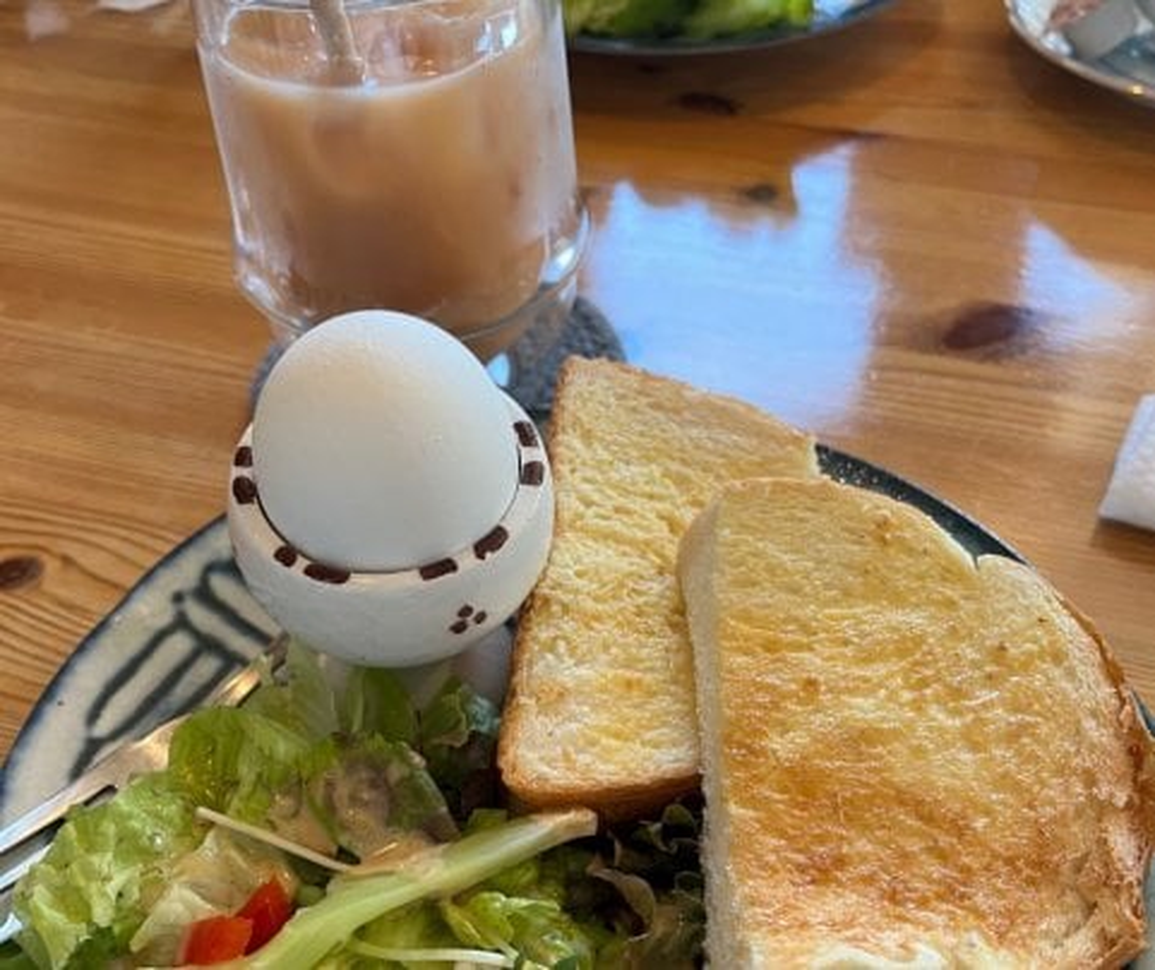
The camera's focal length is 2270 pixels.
- distance camera to the white egg located at (382, 445) (metres): 0.372
- the patterned egg cup located at (404, 594) real width (metres): 0.051
- 3D distance between the patterned egg cup located at (404, 594) and the toast slice located at (623, 589) (metres): 0.067
- width of the white egg located at (382, 445) in scene (metres): 0.045
- depth to the toast slice located at (623, 589) (metres): 0.435
- the red bell pepper slice located at (217, 939) range from camera (metres): 0.372
